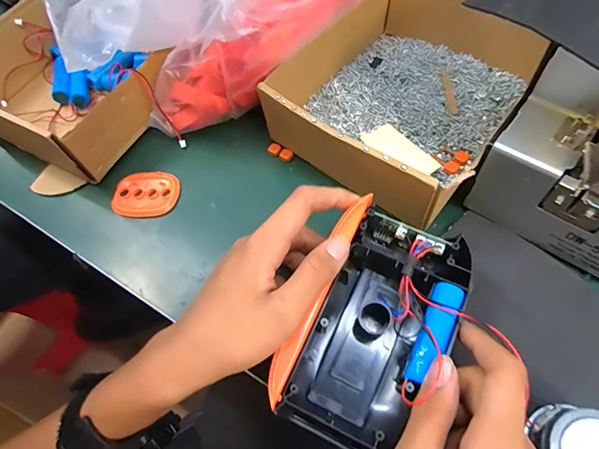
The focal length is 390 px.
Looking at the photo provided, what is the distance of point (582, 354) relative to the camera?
0.27 m

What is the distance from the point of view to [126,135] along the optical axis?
390 mm

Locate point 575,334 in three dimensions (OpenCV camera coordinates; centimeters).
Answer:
(19.4, 7.7, 28.0)

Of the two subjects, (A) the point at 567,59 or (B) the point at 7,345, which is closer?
(A) the point at 567,59

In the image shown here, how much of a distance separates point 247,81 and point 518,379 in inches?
12.09

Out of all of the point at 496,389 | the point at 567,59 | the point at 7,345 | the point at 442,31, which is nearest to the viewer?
the point at 496,389

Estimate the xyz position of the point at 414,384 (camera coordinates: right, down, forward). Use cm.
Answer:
(6.8, 9.5, 23.3)

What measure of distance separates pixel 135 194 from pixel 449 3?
0.36 meters

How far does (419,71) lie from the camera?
408 millimetres

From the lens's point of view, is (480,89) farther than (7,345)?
No

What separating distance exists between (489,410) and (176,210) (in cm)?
41.4

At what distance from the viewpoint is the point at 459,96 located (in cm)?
38.2

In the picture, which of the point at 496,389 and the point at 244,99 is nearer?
the point at 496,389

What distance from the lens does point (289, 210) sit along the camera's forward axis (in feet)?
0.81

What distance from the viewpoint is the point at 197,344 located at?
8.82 inches

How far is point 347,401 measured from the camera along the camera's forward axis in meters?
0.26

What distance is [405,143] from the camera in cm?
35.5

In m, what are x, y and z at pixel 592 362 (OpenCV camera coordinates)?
(0.199, 0.094, 0.270)

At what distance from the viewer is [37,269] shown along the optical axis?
638 mm

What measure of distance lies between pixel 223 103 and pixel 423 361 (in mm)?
290

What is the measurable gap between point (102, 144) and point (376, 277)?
28.1 centimetres

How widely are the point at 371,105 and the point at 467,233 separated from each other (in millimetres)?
154

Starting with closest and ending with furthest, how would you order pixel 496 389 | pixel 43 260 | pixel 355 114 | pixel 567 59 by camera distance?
pixel 496 389
pixel 567 59
pixel 355 114
pixel 43 260
